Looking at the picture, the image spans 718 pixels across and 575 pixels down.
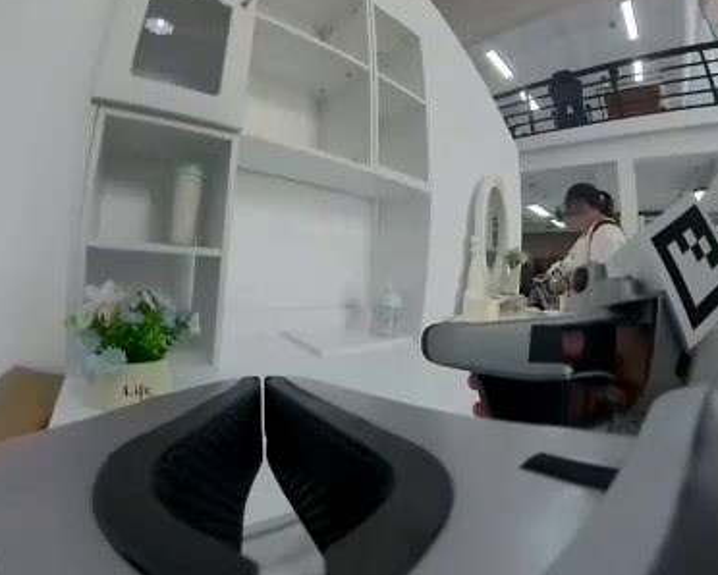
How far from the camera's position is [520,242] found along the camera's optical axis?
2431 millimetres

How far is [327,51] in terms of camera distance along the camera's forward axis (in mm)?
630

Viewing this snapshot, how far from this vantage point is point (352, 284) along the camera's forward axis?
1096mm

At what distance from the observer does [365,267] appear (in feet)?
3.719

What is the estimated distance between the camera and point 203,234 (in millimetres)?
552

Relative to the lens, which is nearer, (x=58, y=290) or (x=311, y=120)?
(x=58, y=290)

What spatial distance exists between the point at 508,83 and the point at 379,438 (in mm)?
6748

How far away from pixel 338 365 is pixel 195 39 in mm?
794

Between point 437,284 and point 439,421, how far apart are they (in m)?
1.483

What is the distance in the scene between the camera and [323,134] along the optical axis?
88.6cm

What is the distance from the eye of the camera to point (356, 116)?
787mm

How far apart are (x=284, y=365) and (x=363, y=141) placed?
63.0cm

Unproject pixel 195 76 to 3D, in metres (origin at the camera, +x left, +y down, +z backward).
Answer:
(0.285, -0.400, -0.396)

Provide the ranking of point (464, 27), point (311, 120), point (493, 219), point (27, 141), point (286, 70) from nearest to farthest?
1. point (27, 141)
2. point (286, 70)
3. point (311, 120)
4. point (493, 219)
5. point (464, 27)

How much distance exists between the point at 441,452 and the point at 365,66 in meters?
0.933

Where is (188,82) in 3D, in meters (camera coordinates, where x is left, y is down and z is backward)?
(0.296, -0.383, -0.389)

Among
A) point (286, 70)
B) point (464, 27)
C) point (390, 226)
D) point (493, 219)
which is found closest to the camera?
point (286, 70)

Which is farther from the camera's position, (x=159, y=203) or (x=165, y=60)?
(x=159, y=203)

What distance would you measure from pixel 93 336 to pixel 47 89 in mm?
651

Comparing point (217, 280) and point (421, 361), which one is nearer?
point (217, 280)

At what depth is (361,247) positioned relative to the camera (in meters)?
1.108

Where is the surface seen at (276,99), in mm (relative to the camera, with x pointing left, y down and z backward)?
(229, -594, -775)

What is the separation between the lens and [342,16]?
776mm
